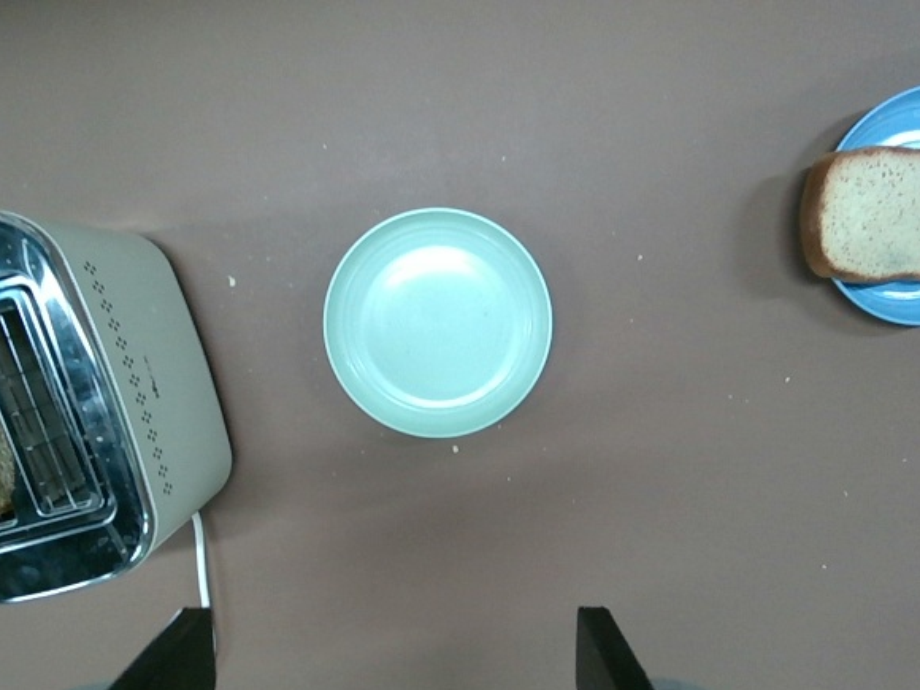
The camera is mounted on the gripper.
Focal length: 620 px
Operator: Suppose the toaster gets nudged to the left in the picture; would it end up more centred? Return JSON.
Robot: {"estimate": "no"}
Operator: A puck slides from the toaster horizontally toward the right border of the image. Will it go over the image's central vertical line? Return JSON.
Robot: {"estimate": "yes"}
